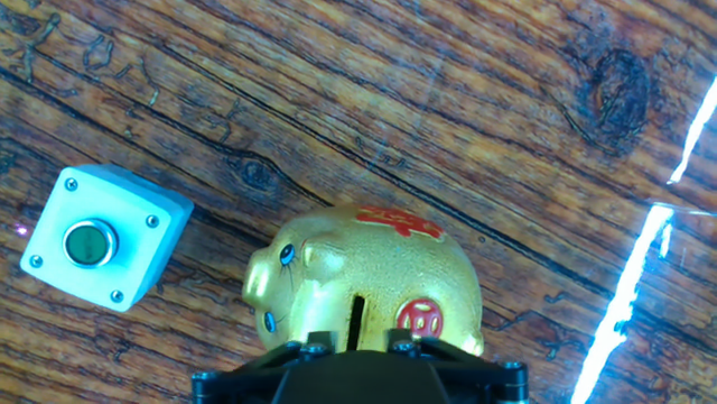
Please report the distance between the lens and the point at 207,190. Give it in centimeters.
39.2 cm
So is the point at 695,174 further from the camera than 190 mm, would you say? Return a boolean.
True
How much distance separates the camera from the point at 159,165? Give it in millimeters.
385 mm
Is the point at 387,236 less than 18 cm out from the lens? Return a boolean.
False
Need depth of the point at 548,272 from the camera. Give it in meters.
0.434 m
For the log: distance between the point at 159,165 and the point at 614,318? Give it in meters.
0.402 m
